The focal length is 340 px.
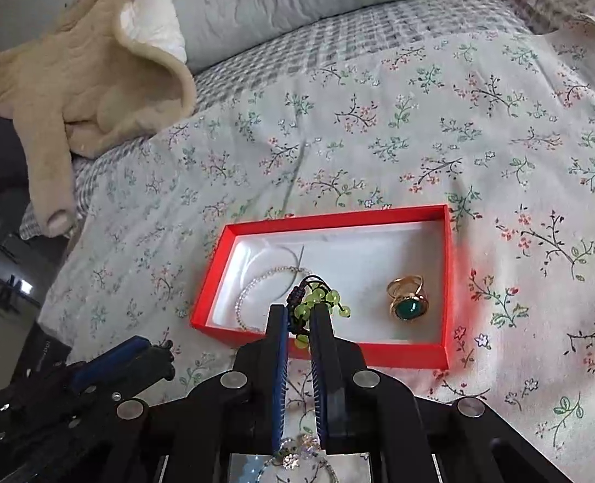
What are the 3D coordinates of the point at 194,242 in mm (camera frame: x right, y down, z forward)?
(-124, 2, 394)

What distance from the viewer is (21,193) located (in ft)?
3.405

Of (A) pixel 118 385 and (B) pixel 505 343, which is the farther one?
(B) pixel 505 343

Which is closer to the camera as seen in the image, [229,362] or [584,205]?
[584,205]

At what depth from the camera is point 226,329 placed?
220 millimetres

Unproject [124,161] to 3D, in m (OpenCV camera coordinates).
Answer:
(-0.353, -0.160, 0.610)

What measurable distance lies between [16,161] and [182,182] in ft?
3.162

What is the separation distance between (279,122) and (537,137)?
1.045ft

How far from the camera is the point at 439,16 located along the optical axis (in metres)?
0.407

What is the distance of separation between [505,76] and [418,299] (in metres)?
0.298

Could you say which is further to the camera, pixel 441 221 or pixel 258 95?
pixel 258 95

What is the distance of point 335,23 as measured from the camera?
1.892ft

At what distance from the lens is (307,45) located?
1.754 ft

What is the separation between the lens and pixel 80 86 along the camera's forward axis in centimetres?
78.9

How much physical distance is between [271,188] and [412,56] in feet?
0.800

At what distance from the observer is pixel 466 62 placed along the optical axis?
0.321 m

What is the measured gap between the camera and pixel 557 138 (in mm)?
236
